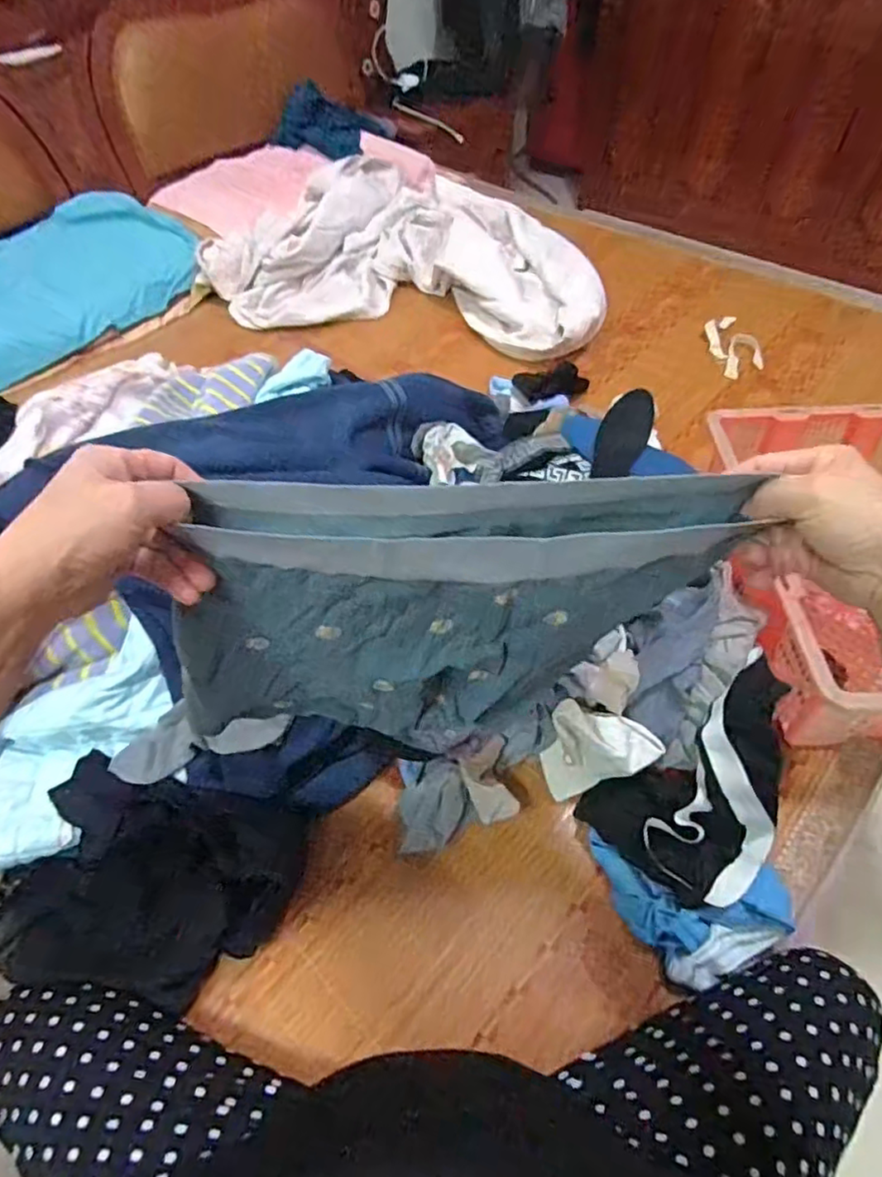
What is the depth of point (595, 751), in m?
0.648
